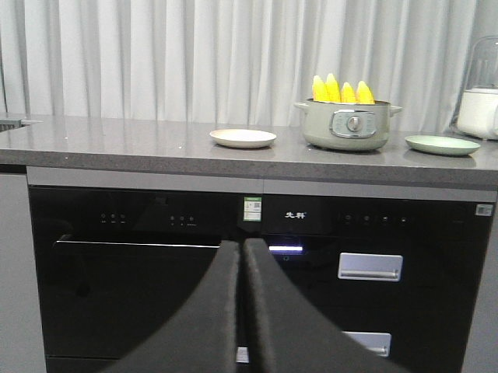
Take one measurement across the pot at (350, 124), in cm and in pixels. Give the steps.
True size ≈ 23.2 cm
Endpoints: (303, 123), (389, 126)
Size in pixels = √((389 - 303)² + (126 - 123)²) = 86 px
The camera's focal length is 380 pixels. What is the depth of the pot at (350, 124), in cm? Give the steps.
Distance from the camera = focal length · true size / size in pixels = 380 · 23.2 / 86 = 102.5 cm
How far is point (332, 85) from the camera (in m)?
1.193
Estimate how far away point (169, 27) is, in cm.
145.6
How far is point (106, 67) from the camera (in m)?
1.512
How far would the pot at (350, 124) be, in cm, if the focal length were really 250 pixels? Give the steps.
Distance from the camera = focal length · true size / size in pixels = 250 · 23.2 / 86 = 67.4 cm
